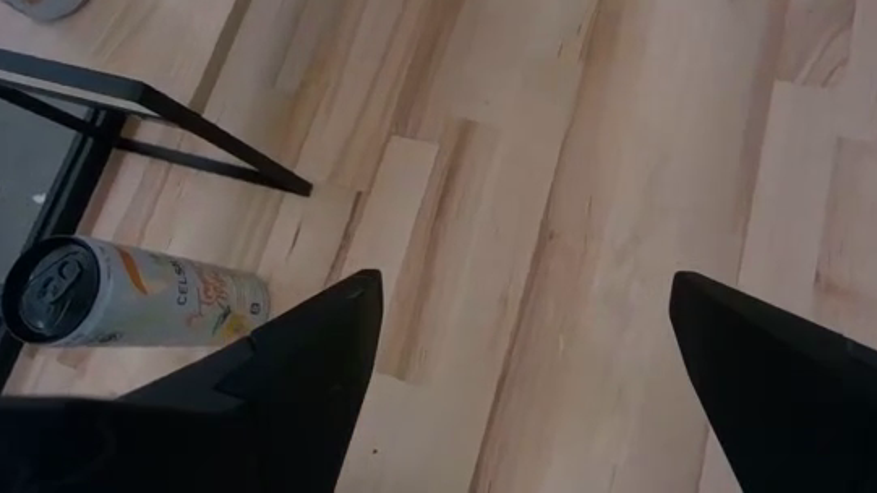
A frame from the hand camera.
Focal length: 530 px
For a two-finger grasp, how wide is the can @ (96,292) in millimetres? Answer in JSON.
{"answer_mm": 53}

Could you tell me how long the can @ (96,292) is in the real world in millimetres? Answer in JSON.
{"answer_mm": 156}

